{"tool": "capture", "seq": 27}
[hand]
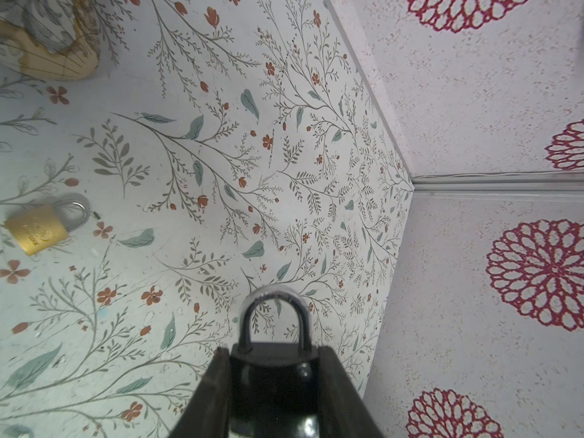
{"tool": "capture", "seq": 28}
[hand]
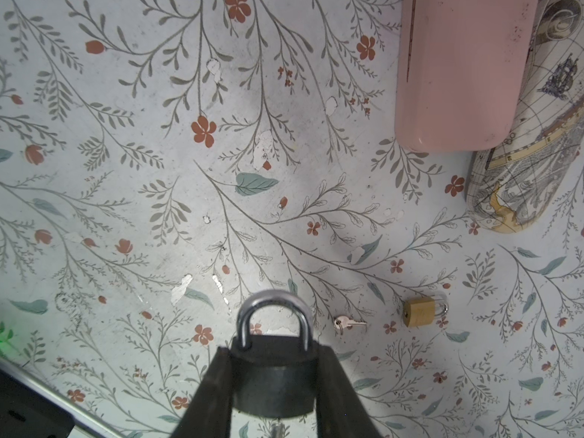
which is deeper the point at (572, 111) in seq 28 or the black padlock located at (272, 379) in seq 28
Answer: The point at (572, 111) in seq 28
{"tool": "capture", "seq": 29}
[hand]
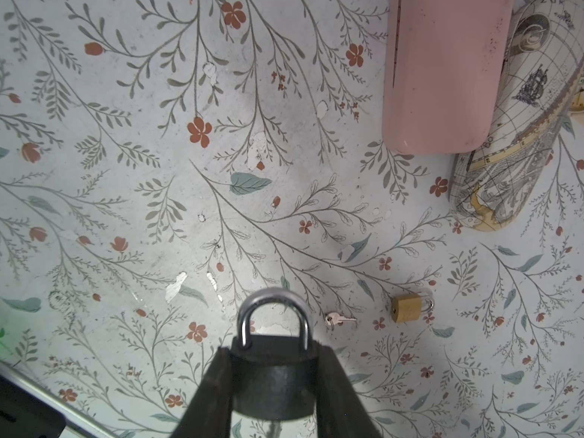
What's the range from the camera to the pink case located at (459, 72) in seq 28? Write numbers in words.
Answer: Sixteen centimetres
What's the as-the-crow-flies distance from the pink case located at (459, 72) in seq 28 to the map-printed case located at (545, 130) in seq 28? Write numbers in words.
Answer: Seven centimetres
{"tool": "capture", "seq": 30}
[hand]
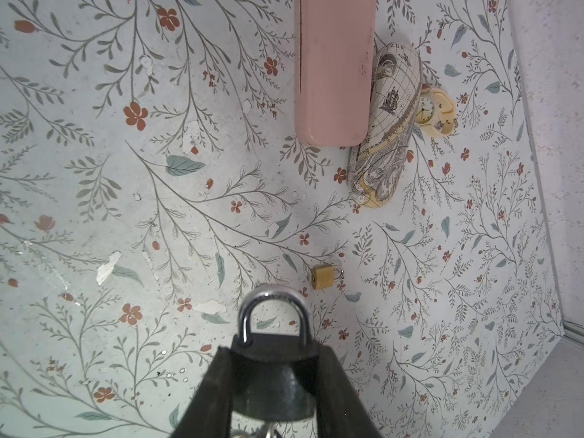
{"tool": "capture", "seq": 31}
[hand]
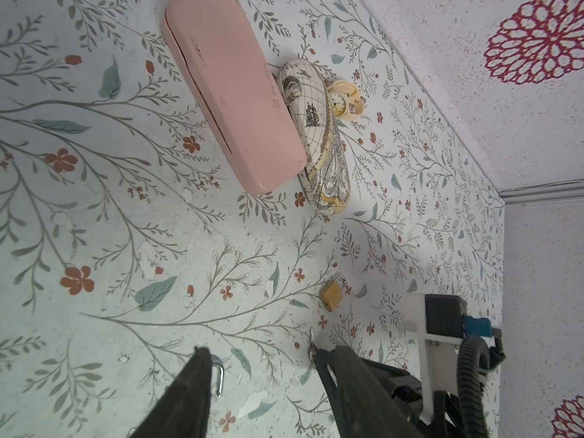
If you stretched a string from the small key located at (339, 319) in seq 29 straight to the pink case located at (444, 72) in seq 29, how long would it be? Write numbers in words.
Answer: Twenty-one centimetres
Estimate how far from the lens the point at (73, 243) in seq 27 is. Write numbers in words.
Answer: Eighteen centimetres
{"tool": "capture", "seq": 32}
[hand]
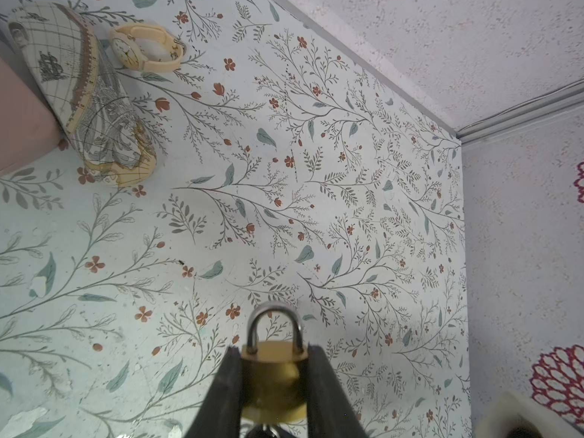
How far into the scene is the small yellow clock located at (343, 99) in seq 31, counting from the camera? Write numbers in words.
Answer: Thirty centimetres
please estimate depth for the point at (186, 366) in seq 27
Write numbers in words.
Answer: Twenty-five centimetres
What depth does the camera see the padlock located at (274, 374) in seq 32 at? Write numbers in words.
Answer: Eight centimetres
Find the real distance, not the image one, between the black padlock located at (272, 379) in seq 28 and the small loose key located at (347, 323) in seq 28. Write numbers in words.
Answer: Eighteen centimetres
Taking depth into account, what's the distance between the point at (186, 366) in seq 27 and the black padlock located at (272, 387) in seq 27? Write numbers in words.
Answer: Twenty-two centimetres
